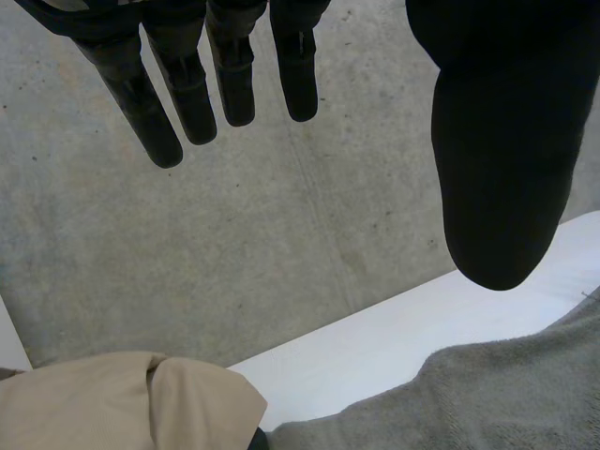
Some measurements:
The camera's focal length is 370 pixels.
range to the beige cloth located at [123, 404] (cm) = 30.7
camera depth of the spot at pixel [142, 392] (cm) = 32.3
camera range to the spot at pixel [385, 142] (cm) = 75.5
